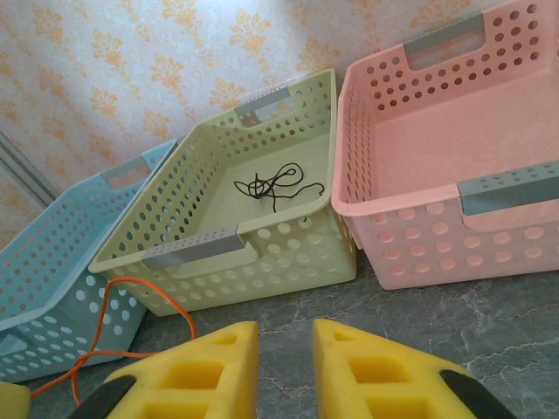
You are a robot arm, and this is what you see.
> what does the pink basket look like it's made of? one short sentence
It looks like it's made of plastic.
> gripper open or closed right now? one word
Open
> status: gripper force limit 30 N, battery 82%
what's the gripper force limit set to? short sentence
The gripper force limit is 30 N.
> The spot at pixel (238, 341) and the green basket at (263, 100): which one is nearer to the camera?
the spot at pixel (238, 341)
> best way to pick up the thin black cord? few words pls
Pinch a loop gently, lift slowly
